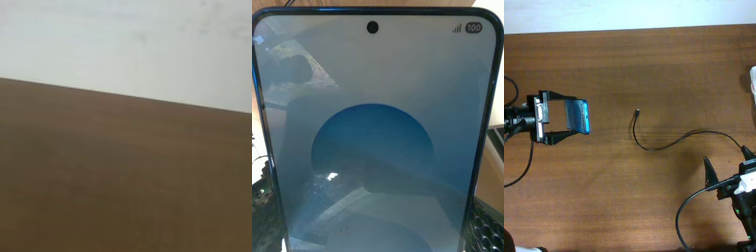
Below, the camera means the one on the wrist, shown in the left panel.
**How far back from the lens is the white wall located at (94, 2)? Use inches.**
approximately 22.8 in

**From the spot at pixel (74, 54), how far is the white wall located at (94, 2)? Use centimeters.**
approximately 8.6 cm

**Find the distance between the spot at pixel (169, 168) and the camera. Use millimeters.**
approximately 458 mm

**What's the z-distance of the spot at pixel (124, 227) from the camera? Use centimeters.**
approximately 36.1 cm

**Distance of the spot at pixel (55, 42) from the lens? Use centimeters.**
approximately 61.5 cm

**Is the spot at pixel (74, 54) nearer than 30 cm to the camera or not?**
no

